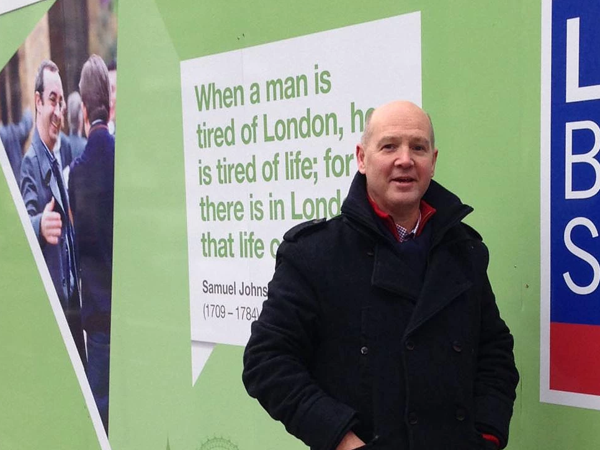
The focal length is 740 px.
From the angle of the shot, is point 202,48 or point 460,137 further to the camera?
point 202,48

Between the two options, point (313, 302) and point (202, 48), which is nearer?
point (313, 302)

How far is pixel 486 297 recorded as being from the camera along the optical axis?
1.63m

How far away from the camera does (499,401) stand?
1565 millimetres

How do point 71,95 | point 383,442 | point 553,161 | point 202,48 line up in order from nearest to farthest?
point 383,442, point 553,161, point 202,48, point 71,95

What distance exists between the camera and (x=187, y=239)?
111 inches

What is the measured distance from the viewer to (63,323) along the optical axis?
3369 millimetres

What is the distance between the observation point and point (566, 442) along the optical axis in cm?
185

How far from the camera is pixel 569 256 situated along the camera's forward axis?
1.81 m

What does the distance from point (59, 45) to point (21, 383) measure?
1597 millimetres

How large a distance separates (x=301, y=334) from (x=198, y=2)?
1.60 metres

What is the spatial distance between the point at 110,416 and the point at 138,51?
1.51 metres

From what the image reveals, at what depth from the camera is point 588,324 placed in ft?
5.90

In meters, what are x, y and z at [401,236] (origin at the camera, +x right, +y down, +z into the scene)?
(0.22, 0.02, 1.57)

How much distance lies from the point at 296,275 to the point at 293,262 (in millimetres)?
28

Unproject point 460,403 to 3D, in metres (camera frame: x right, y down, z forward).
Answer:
(0.33, 0.37, 1.50)

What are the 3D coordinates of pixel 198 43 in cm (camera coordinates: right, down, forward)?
(-36, -65, 271)

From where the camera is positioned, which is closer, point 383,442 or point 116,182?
point 383,442

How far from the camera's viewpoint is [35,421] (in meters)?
3.60

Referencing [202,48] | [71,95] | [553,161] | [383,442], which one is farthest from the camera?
[71,95]

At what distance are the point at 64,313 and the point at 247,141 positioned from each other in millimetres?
1354

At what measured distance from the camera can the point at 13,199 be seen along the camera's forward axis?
3.62 m

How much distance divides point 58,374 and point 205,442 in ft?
3.16
